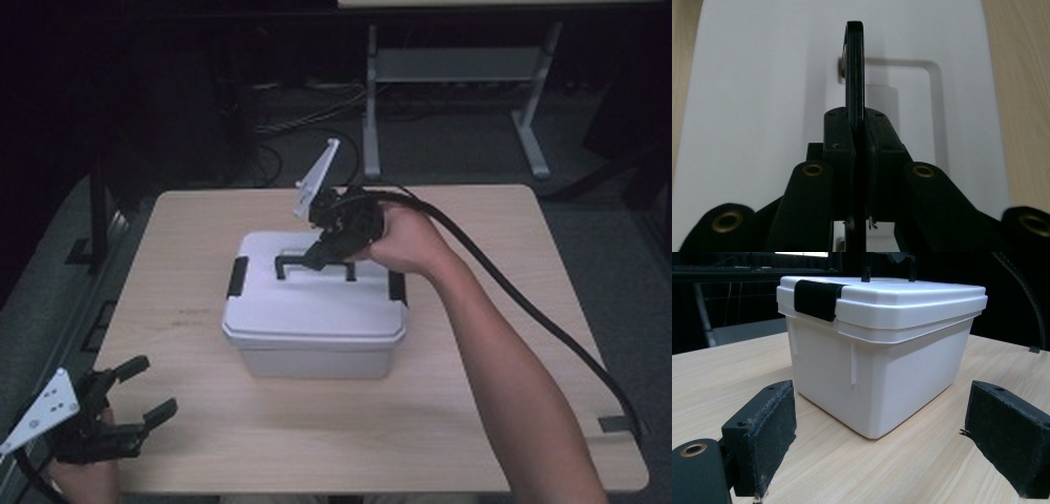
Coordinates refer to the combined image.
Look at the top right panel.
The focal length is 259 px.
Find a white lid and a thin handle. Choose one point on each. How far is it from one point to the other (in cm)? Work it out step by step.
White lid: pixel (748, 86), depth ~ 14.5 cm
Thin handle: pixel (853, 56), depth ~ 10.5 cm
Gap in the image plane ~ 5.5 cm
Depth gap = 14.5 - 10.5 = 4.0 cm
Straight-line distance = sqrt(gap in the image plane**2 + depth gap**2) = sqrt(5.5**2 + 4.0**2) = 6.8 cm
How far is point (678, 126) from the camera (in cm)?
28.9
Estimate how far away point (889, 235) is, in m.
0.11
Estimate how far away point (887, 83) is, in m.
0.16
